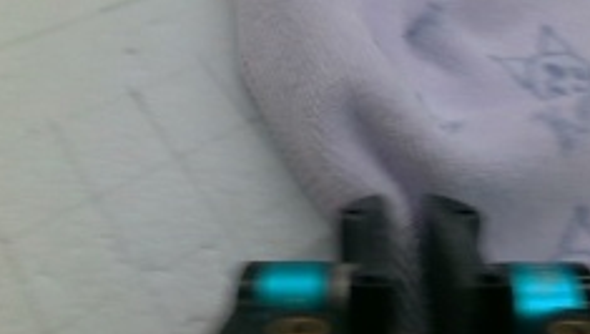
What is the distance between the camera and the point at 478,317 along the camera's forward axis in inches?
2.85

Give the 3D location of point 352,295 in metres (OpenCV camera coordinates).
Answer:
(0.008, 0.018, 0.074)

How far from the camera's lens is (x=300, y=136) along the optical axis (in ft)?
0.373

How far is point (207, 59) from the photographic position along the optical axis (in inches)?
5.88

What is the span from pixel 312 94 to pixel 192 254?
0.139 ft

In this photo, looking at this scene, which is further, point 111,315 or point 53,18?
point 53,18

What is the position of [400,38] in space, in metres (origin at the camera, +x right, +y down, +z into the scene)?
(0.029, -0.034, 0.148)

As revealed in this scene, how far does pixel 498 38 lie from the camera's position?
155 mm

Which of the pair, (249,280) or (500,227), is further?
(500,227)

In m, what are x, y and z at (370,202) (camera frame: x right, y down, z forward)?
(0.014, 0.006, 0.097)

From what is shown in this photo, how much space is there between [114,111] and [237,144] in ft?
0.105

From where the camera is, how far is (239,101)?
0.447 feet

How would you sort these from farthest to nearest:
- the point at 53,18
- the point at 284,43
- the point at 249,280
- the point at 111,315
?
the point at 53,18 > the point at 284,43 > the point at 111,315 > the point at 249,280

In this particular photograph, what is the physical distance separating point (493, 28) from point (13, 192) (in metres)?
0.132

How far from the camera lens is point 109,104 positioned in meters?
0.140

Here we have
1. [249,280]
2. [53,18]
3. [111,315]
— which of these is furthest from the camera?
[53,18]

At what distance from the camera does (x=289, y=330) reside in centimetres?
6.8

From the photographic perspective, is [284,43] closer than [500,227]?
No

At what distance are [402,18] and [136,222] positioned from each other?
90 mm

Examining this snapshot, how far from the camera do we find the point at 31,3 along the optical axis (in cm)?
16.2

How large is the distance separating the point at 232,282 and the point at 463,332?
5.2 cm

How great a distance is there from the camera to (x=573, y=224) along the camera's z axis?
0.361 ft
